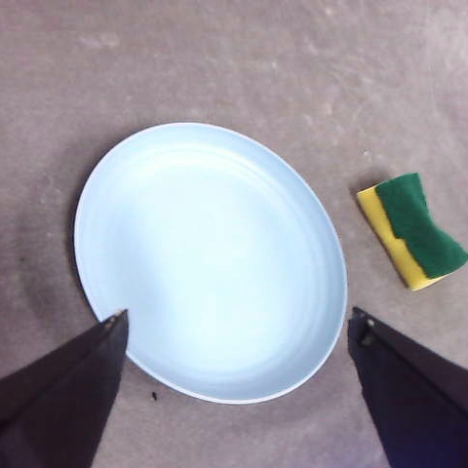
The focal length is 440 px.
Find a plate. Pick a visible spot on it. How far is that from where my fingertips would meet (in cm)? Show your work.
Where the fingertips would meet: at (239, 324), depth ≈ 13.3 cm
Plate: at (210, 262), depth ≈ 32.0 cm
Forward = object depth - fingertip depth = 32.0 - 13.3 = 18.7 cm
Right of the fingertips ≈ -2.1 cm
Down from the fingertips ≈ -0.7 cm
Distance = √(forward² + right² + down²) = √(18.7² + (-2.1)² + (-0.7)²) = 18.8 cm
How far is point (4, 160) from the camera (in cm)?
28.4
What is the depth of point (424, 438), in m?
0.091
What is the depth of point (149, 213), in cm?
31.2
